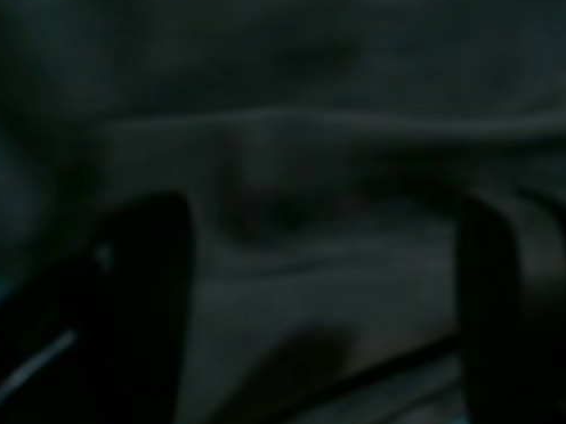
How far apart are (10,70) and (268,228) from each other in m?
0.09

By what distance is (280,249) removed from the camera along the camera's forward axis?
18.3 centimetres

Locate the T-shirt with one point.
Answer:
(345, 47)

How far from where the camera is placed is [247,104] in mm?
188

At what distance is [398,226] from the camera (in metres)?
0.18

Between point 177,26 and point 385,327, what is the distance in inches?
4.13

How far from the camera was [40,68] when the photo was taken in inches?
7.62

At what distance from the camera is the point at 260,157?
0.18 m

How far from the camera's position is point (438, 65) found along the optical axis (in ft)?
0.60

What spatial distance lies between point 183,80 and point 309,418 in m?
0.10

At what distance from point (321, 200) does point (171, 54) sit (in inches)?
2.37

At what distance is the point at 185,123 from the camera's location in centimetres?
18.8

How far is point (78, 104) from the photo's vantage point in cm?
19.2

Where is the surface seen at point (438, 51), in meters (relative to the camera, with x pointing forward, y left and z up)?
(0.184, -0.046, 0.046)

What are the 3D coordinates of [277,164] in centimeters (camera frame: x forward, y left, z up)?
(18.0, 0.1, 1.3)
